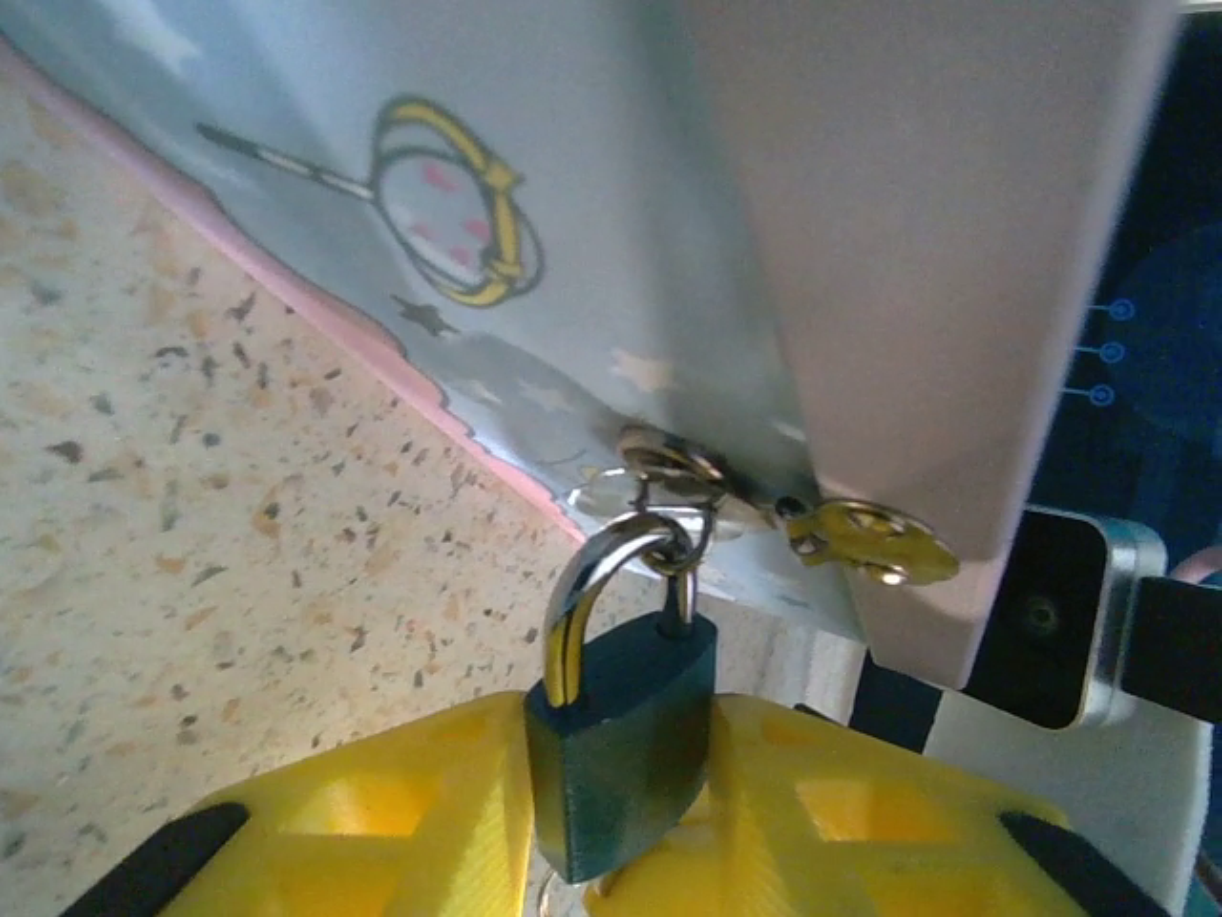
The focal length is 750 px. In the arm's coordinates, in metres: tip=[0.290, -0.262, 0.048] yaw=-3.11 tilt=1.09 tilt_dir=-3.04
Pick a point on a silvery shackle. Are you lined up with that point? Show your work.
Silvery shackle: at (579, 597)
Spot straight below the gripper: (396, 641)
Error right in the picture ~ -0.006 m (measured parallel to the ground, though from here the point appears right of the landing spot)
Error up in the picture ~ 0.023 m
Picture right, in the arm's axes = (cos(yaw), sin(yaw)) = (cos(-3.11), sin(-3.11)) = (-1.000, -0.032)
Picture up, in the arm's axes = (-sin(yaw), cos(yaw)) = (0.032, -1.000)
Move = error right * picture right + error up * picture up = -0.006 * (-1.000, -0.032) + 0.023 * (0.032, -1.000) = (0.007, -0.023) m
New position = tip + move = (0.290, -0.262) + (0.007, -0.023) = (0.297, -0.285) m
Length of the move = sqrt(0.007**2 + (-0.023)**2) = 0.024 m
Lined up (within 0.02 m)? 0.024 >= 0.02, so no
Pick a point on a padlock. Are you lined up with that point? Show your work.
Padlock: at (621, 736)
Spot straight below the gripper: (396, 641)
Error right in the picture ~ -0.007 m (measured parallel to the ground, though from here the point appears right of the landing spot)
Error up in the picture ~ 0.007 m (measured parallel to the ground, though from here the point appears below the landing spot)
Picture right, in the arm's axes = (cos(yaw), sin(yaw)) = (cos(-3.11), sin(-3.11)) = (-1.000, -0.032)
Picture up, in the arm's axes = (-sin(yaw), cos(yaw)) = (0.032, -1.000)
Move = error right * picture right + error up * picture up = -0.007 * (-1.000, -0.032) + 0.007 * (0.032, -1.000) = (0.007, -0.007) m
New position = tip + move = (0.290, -0.262) + (0.007, -0.007) = (0.297, -0.269) m
Length of the move = sqrt(0.007**2 + (-0.007)**2) = 0.010 m
Lined up (within 0.02 m)? 0.010 < 0.02, so yes
